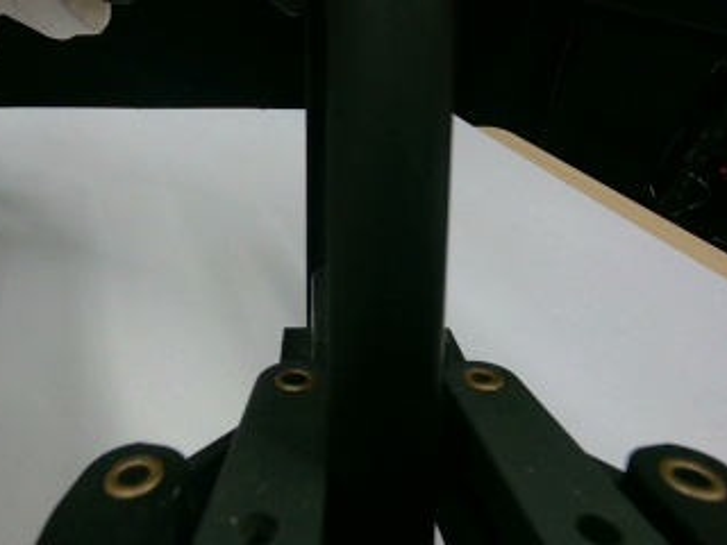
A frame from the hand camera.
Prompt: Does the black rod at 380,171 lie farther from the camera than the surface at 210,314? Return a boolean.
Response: false

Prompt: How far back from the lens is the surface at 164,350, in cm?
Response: The depth is 22 cm.

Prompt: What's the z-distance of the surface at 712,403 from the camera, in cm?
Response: 27 cm or so.

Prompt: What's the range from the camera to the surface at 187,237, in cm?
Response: Somewhere near 30 cm.

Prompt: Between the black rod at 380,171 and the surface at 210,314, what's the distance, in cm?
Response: Around 22 cm, point to point.

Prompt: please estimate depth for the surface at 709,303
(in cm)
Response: It's roughly 35 cm from the lens.

